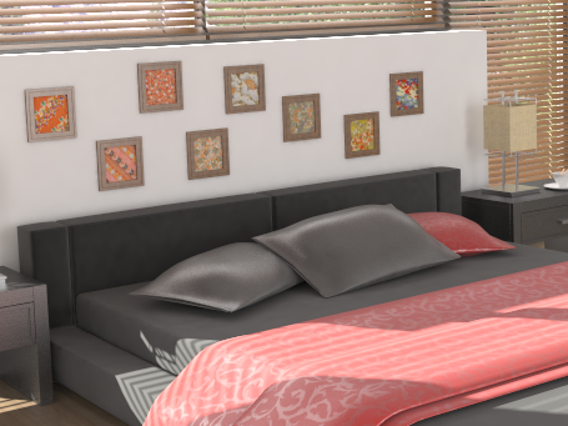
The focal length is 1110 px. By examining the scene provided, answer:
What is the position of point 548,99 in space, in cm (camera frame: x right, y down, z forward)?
(146, -63, 617)

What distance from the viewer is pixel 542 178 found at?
6.25 m

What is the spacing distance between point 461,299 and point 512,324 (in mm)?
390

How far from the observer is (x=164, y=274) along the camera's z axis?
391 cm

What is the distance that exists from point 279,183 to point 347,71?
61cm

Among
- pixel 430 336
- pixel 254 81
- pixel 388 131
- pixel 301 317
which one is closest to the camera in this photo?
pixel 430 336

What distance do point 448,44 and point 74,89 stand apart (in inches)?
77.8

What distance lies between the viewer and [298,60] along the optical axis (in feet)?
15.9

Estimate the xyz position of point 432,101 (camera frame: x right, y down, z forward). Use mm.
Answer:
(709, -533, 5317)

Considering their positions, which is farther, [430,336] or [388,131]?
[388,131]

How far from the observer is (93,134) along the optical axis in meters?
4.30

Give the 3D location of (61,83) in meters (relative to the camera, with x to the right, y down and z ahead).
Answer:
(-0.85, -0.50, 4.20)

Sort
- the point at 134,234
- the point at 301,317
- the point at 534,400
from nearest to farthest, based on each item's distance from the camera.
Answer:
the point at 534,400 < the point at 301,317 < the point at 134,234

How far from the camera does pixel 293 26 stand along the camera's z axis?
5.13 m

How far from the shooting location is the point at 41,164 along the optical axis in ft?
13.8

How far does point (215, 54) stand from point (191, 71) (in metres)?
0.14

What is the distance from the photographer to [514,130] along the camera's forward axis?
5235 millimetres

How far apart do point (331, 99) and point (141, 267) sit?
1.25m

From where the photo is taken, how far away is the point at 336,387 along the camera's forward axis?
287cm

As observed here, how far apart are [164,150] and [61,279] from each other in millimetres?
723

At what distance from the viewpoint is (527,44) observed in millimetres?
6135

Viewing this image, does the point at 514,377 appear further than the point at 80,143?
No
